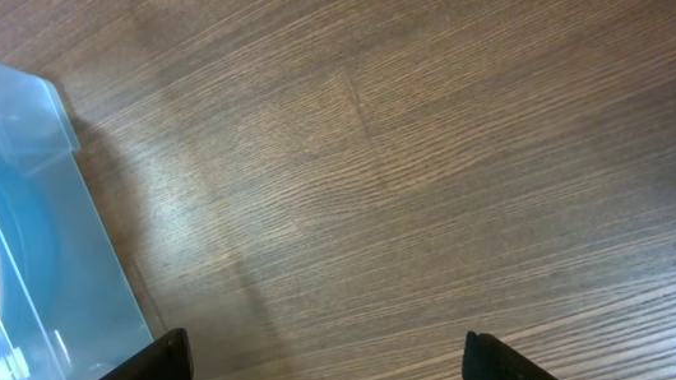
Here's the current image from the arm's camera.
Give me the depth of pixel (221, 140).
12.7in
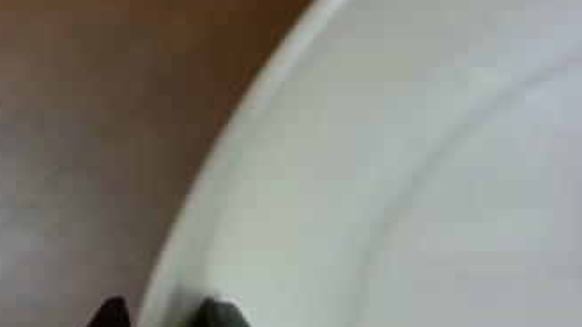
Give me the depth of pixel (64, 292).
5.3in
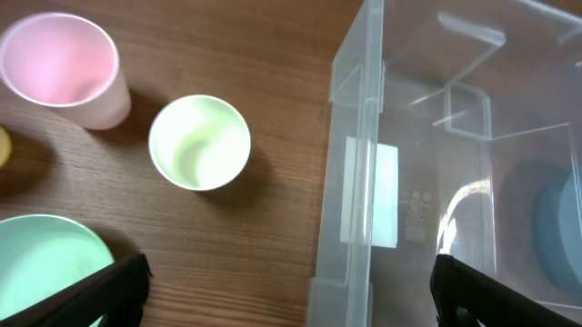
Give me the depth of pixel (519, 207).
15.7in
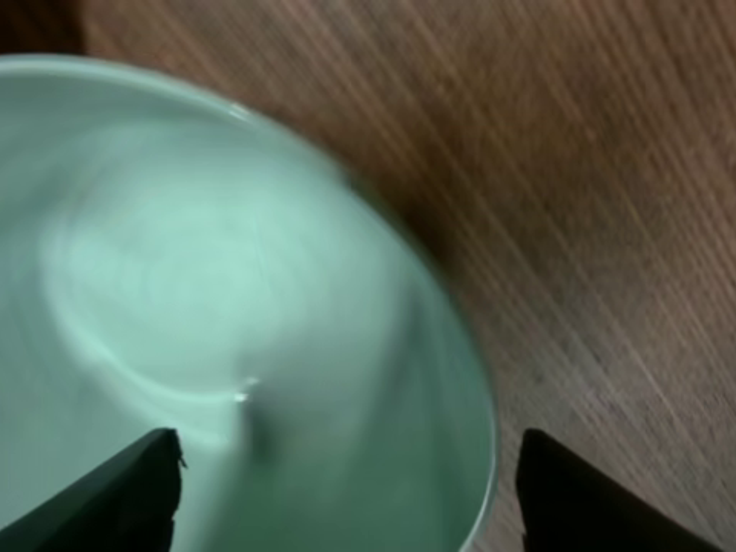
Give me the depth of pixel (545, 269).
4.5in
